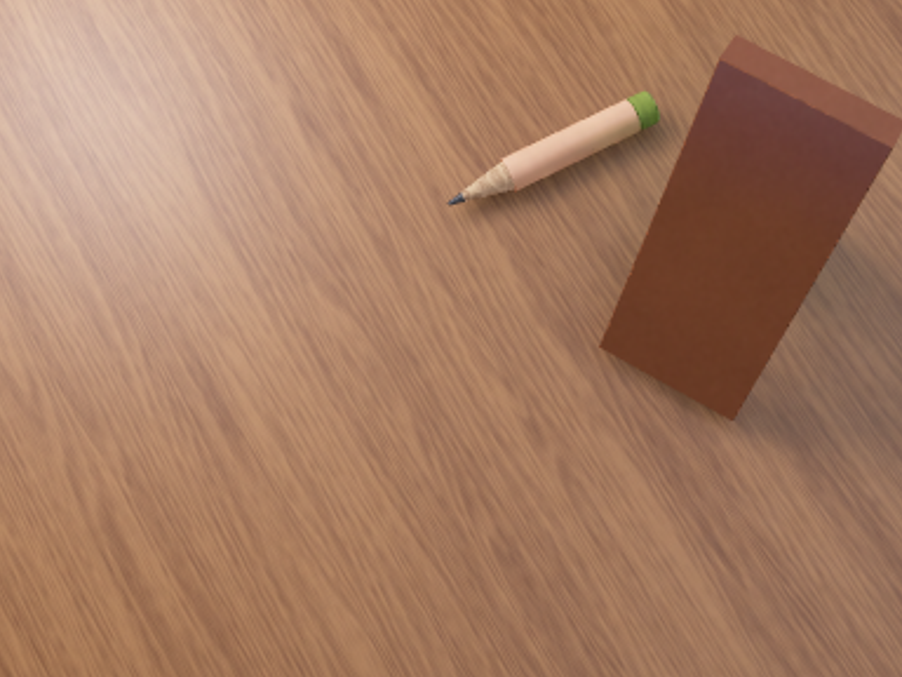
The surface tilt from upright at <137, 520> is 90°.
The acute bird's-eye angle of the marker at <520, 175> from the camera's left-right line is 27°.
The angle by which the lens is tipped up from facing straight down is 16°.
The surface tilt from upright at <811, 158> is 25°.
